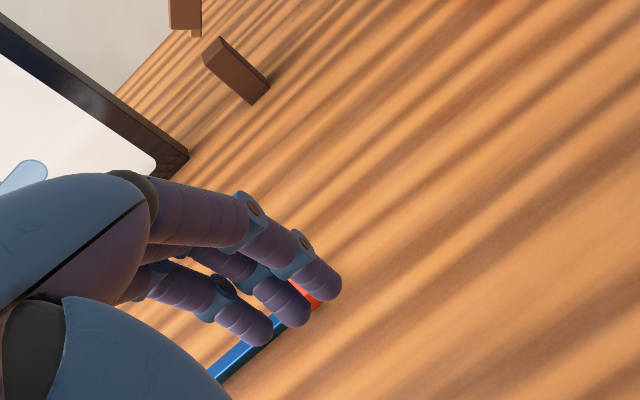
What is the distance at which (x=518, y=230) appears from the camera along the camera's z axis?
0.32 metres

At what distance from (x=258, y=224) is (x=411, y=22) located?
0.37 metres

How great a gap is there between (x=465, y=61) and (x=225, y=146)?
282mm

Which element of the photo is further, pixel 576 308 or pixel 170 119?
pixel 170 119

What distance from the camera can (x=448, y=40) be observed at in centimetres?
45.1

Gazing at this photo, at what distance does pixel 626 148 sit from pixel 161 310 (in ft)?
1.31

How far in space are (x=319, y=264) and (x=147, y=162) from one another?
464 mm

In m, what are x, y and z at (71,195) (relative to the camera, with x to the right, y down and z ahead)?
(-0.047, -0.001, 0.107)

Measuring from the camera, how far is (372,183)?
0.42m

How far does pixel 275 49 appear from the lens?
65.1 centimetres

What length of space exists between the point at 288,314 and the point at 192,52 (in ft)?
2.25

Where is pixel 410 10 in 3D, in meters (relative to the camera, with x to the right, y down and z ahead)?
(0.082, -0.171, 0.510)

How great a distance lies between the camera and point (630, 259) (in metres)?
0.27

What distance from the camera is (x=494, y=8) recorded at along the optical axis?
43.5 cm

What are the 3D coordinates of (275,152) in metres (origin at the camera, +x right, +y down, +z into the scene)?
(-0.042, -0.045, 0.532)

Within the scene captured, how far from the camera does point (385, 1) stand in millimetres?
547

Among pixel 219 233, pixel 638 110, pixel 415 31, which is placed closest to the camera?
pixel 219 233

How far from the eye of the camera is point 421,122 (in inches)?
16.55

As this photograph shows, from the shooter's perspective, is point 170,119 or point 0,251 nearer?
point 0,251

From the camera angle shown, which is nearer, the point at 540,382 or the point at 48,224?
the point at 48,224

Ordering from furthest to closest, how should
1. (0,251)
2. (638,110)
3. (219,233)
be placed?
(638,110), (219,233), (0,251)

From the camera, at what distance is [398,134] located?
16.94 inches

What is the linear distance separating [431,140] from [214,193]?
263mm
